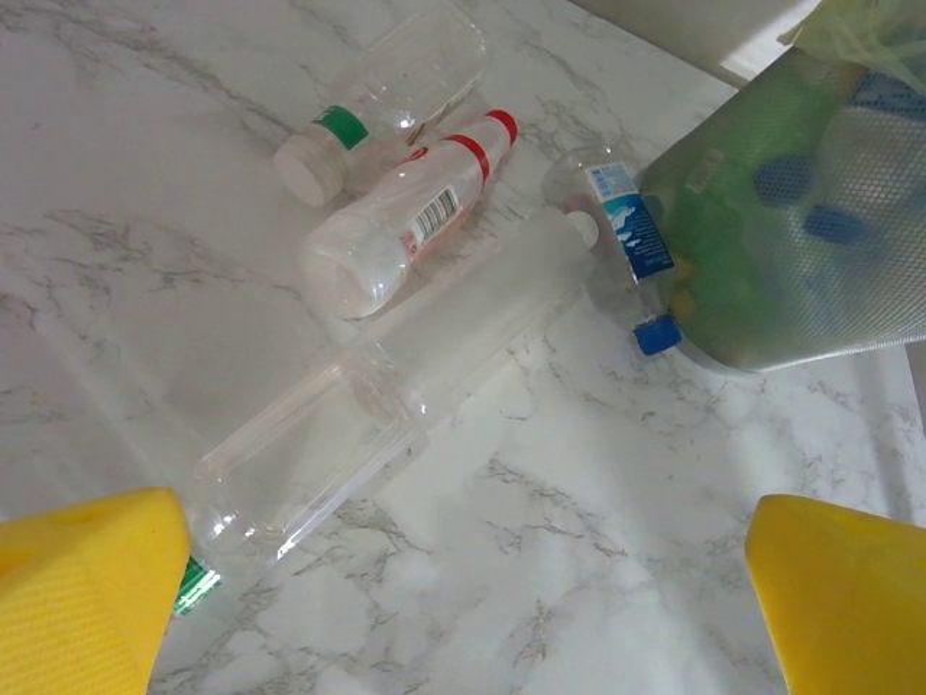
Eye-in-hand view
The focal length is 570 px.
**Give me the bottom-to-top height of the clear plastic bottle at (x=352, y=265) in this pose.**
6.0 centimetres

